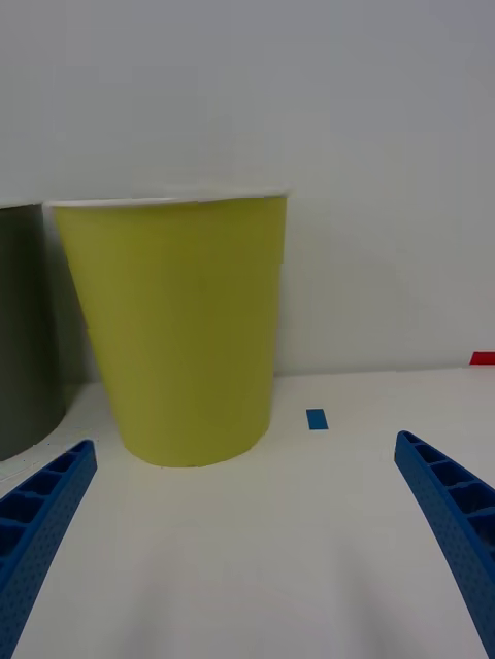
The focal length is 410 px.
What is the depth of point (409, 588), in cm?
24.7
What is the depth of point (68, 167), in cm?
42.7
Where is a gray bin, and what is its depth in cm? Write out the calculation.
Location: (31, 399)
Edge pixels: (32, 205), (32, 444)
Span in the image = 444 - 205 = 239 px
True span ~ 23.1 cm
Distance from the camera = focal length * true span / span in the image = 410 * 23.1 / 239 = 39.6 cm
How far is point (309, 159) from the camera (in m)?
0.429
